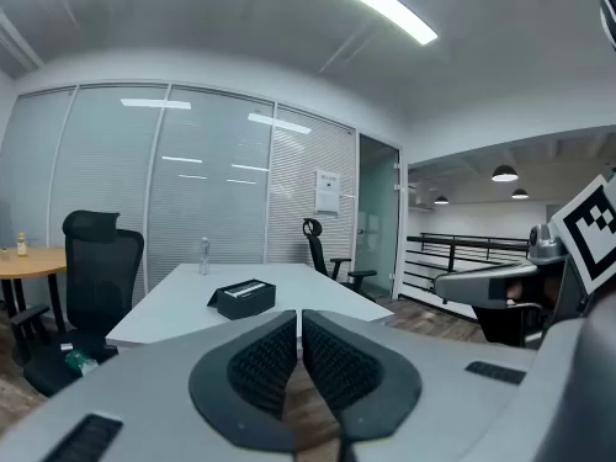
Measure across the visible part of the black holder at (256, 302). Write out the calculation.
Actual size ≈ 23.4 cm
Opposite edges: (215, 307), (275, 291)
Size in the image = √((275 - 215)² + (307 - 291)²) = 62 px
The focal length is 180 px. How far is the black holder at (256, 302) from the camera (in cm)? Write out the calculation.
Depth = focal length × actual size / size in the image = 180 × 23.4 / 62 = 67.9 cm
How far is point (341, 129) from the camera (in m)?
2.146
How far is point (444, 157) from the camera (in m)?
2.183
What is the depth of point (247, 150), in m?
1.696
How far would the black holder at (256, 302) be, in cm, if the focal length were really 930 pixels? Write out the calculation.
Depth = focal length × actual size / size in the image = 930 × 23.4 / 62 = 351.0 cm
